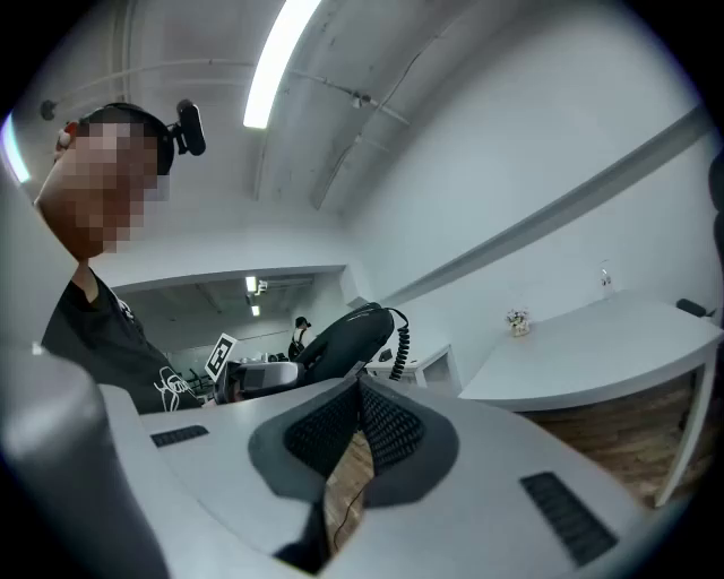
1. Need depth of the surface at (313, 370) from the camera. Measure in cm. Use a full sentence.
The estimated depth of the surface at (313, 370) from the camera is 15.7 centimeters.
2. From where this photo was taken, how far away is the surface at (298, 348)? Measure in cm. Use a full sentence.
In camera coordinates, the surface at (298, 348) has a depth of 202.1 centimeters.
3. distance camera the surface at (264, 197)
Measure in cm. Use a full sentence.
The surface at (264, 197) lies at roughly 185.7 centimeters from the camera.
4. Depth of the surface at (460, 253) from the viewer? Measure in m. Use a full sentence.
The surface at (460, 253) appears at a camera distance of 1.237 meters.
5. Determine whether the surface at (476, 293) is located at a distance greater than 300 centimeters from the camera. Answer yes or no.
no
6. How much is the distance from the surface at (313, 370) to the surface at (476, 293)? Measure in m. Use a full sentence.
The surface at (476, 293) lies at a distance from the surface at (313, 370) of about 1.520 meters.
